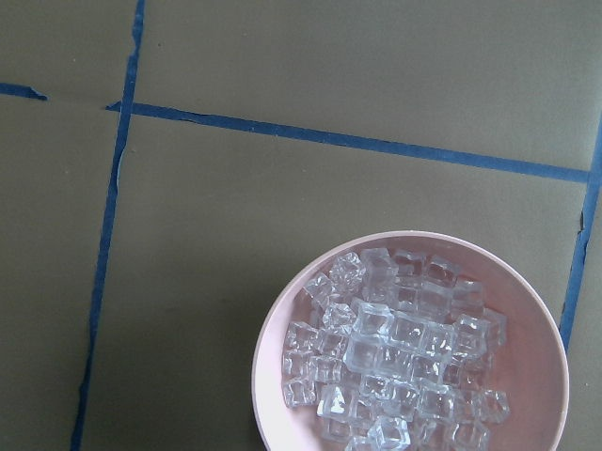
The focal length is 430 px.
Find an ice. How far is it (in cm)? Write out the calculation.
Pixel: (348, 272)
Opposite edges: (332, 266), (362, 277)
Span in the image = √((362 − 332)² + (277 − 266)²) = 32 px
True span ≈ 2.4 cm
Depth = focal length × true span ÷ span in the image = 430 × 2.4 ÷ 32 = 32.2 cm
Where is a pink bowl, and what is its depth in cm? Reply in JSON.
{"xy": [531, 368], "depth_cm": 30.2}
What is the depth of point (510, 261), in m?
0.366
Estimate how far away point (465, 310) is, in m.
0.321
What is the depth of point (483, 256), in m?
0.278
